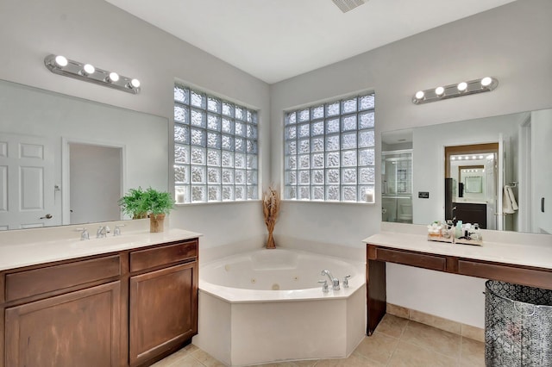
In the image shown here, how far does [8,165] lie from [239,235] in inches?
82.4

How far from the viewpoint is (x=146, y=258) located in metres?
1.79

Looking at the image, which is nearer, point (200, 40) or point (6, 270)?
point (6, 270)

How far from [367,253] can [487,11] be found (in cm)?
222

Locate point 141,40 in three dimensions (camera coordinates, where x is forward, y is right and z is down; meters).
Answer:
(2.25, -1.17, -1.24)

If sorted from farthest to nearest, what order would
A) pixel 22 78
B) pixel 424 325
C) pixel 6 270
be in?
pixel 424 325 → pixel 22 78 → pixel 6 270

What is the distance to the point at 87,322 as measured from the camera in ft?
4.97

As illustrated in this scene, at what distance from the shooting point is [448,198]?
2281 mm

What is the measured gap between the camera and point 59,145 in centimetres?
182

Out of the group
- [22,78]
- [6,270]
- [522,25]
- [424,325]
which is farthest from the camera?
[424,325]

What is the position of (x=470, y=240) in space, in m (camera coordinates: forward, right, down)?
(2.05, 1.54, 0.45)

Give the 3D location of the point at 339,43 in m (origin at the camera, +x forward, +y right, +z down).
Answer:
(2.58, 0.63, -1.40)

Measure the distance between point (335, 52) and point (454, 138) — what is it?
4.77 ft

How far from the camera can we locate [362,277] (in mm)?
2305

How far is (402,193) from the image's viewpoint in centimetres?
253

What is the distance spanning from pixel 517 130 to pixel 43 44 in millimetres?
3521

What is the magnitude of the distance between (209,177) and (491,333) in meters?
2.71

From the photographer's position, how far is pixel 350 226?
2.85 metres

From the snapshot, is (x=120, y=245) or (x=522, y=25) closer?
(x=120, y=245)

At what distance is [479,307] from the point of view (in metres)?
2.14

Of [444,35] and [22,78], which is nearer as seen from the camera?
[22,78]

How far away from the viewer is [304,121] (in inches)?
131

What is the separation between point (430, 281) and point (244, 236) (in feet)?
6.59
